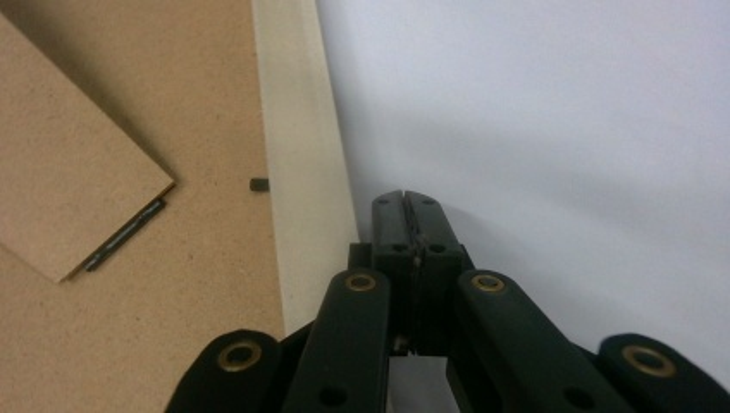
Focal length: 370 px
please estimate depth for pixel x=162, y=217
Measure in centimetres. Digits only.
15.3

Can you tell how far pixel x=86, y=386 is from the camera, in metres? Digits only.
0.129

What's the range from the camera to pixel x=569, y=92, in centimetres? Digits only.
14.0

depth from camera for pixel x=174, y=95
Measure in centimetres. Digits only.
16.7

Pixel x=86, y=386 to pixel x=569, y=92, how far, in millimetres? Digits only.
204

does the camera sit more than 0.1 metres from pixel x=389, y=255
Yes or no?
No.

